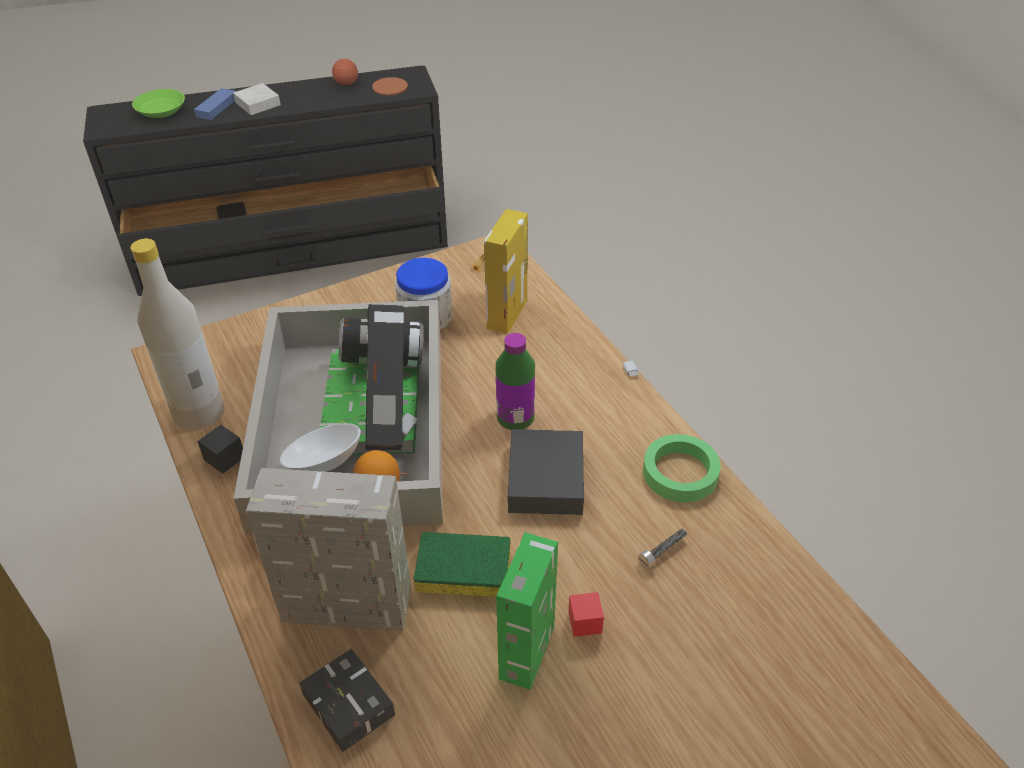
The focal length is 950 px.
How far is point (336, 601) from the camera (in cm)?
111.7
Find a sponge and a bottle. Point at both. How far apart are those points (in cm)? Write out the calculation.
Sponge: pixel (461, 564), depth ≈ 118.6 cm
Bottle: pixel (515, 384), depth ≈ 132.4 cm
Gap in the image plane ≈ 23.4 cm
Depth gap = 132.4 − 118.6 = 13.8 cm
Total distance = √(gap in the image plane² + depth gap²) = √(23.4² + 13.8²) = 27.2 cm
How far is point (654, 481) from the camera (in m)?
1.291
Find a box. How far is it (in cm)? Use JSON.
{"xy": [506, 270], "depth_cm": 145.2}
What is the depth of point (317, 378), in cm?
146.5
